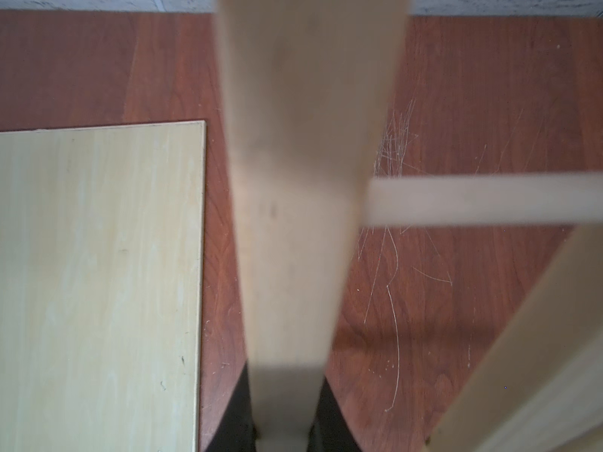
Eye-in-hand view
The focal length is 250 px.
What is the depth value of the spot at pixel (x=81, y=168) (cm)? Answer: About 29.2 centimeters.
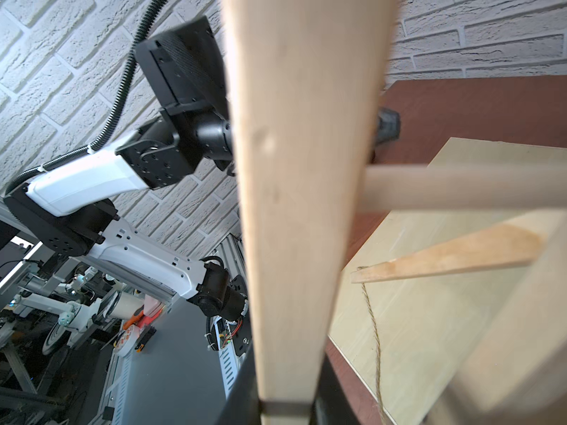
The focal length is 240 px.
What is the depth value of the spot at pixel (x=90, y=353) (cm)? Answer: About 96.4 centimeters.
